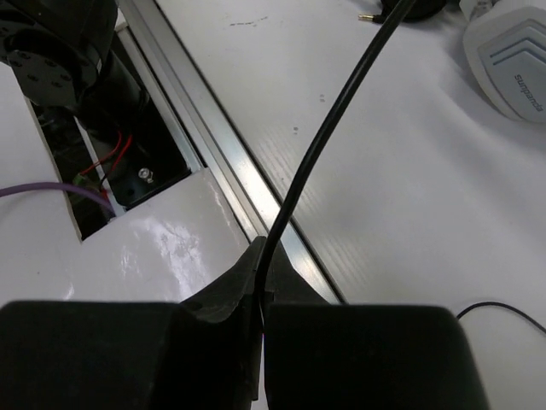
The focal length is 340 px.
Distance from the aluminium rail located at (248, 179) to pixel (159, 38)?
approximately 200 millimetres
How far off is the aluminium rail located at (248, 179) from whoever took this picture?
approximately 297 millimetres
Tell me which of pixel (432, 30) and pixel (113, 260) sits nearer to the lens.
pixel (113, 260)
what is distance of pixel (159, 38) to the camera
approximately 362 millimetres
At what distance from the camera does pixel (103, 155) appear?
approximately 310 millimetres
